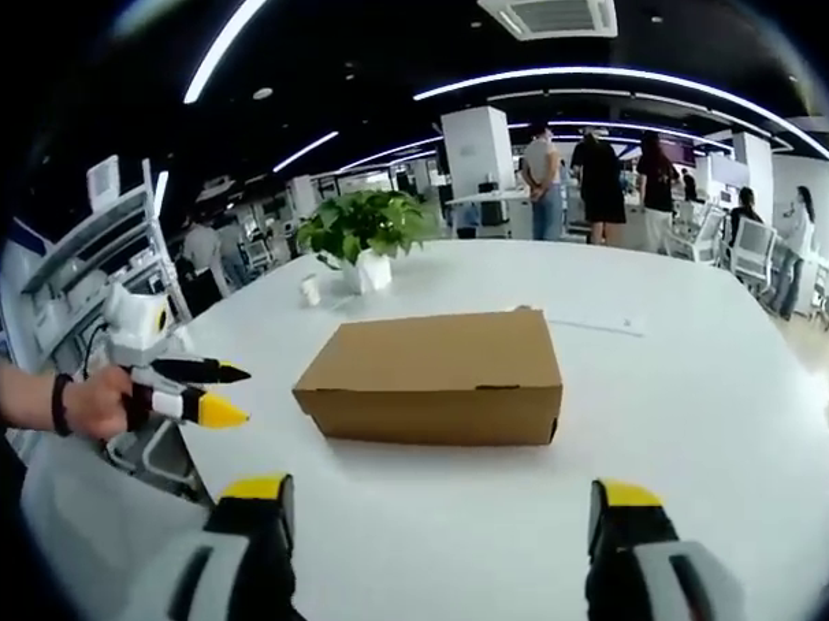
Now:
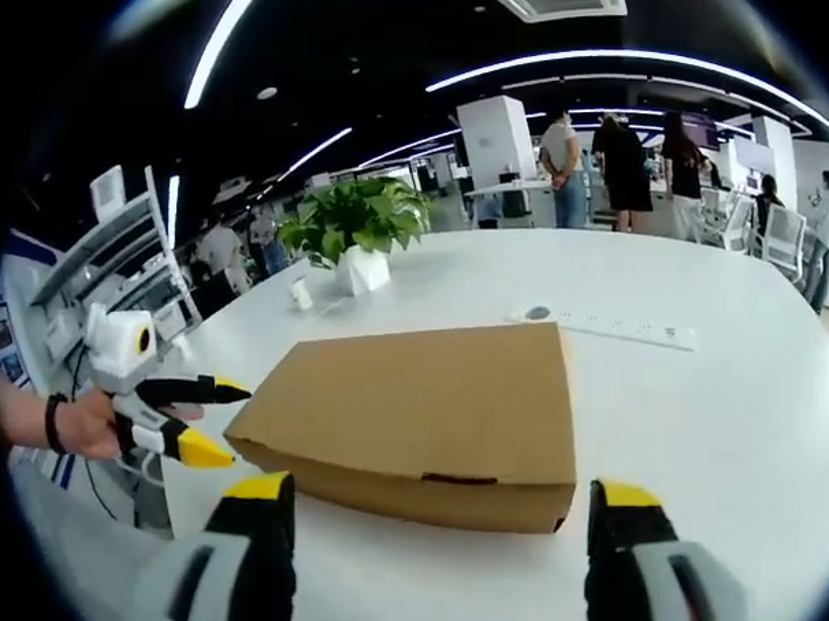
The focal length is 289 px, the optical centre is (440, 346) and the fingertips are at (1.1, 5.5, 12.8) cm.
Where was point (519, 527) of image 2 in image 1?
[519, 436]
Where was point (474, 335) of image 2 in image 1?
[479, 318]
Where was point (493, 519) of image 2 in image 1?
[496, 429]
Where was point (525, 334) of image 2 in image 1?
[518, 317]
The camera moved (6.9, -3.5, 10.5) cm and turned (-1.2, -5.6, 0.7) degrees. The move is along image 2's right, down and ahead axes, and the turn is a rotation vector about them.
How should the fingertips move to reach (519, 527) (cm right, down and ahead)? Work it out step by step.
Match in image 1: (519, 436)
Lens distortion: too large to triangulate
Depth by eye ≈ 16.8 cm
Right of the camera ≈ 5.5 cm
Down from the camera ≈ 12.7 cm
From the fingertips = (right, down, depth) - fingertips = (5.5, 12.7, 16.8) - (1.1, 5.5, 12.8) = (4.4, 7.2, 4.0) cm
If I closed now, would that point be between the fingertips? no
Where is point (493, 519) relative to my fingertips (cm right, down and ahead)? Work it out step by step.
Match in image 1: (496, 429)
Lens distortion: too large to triangulate
Depth by eye ≈ 16.5 cm
Right of the camera ≈ 3.5 cm
Down from the camera ≈ 11.5 cm
From the fingertips = (right, down, depth) - fingertips = (3.5, 11.5, 16.5) - (1.1, 5.5, 12.8) = (2.4, 6.0, 3.7) cm
If I closed now, would that point be between the fingertips? no
